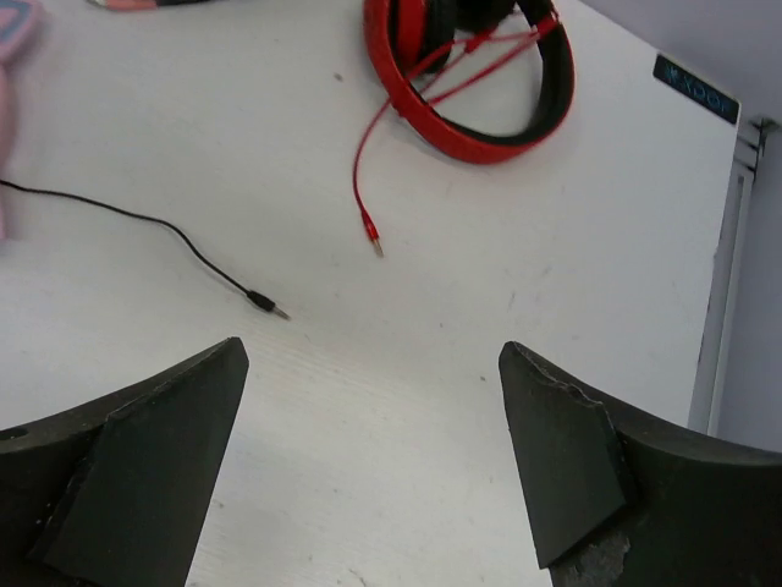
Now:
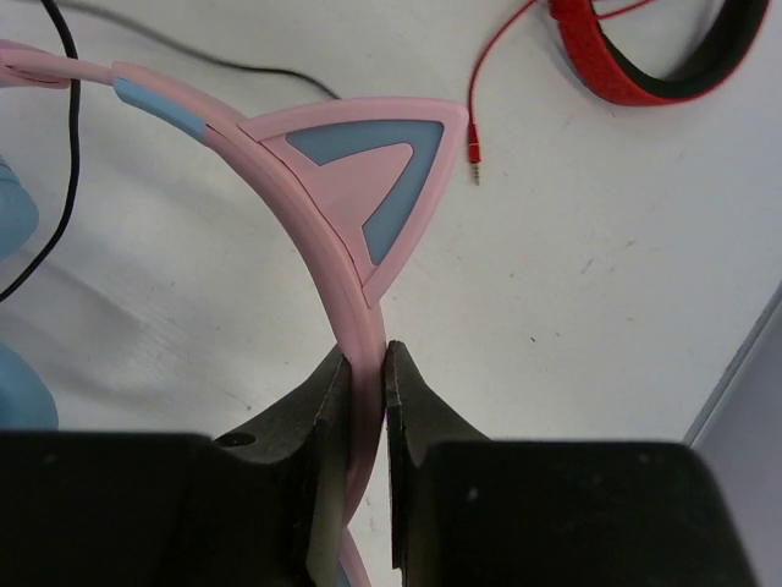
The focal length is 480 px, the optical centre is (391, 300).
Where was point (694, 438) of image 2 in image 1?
hidden
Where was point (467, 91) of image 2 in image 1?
[352, 188]
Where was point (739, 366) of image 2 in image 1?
[715, 357]
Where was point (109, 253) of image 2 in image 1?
[72, 390]
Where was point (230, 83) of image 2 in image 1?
[154, 233]
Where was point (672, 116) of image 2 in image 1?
[541, 161]
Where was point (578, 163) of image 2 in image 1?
[470, 217]
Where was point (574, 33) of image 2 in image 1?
[421, 122]
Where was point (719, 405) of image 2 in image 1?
[712, 401]
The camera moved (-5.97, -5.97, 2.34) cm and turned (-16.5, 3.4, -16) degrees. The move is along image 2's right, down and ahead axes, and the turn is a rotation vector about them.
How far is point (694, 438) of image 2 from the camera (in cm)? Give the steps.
In image 1: hidden, so can't triangulate
Depth by eye ~ 43.0 cm
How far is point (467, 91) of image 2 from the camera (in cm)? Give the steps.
In image 1: (352, 188)
Lens distortion: small
Without the rotation = (352, 188) rotated by (16.5, -3.4, 16) degrees = (374, 16)
Shift in x = 374 - 467 = -93 px
Pixels from centre = 374 - 391 = -17 px
Depth = (focal length * move right - pixels from centre * move ahead) / shift = (480 * (-5.97) - (-17) * 2.34) / (-93) = (-2865.6 - (-39.78)) / (-93) = -2825.82 / (-93) = 30.4 cm
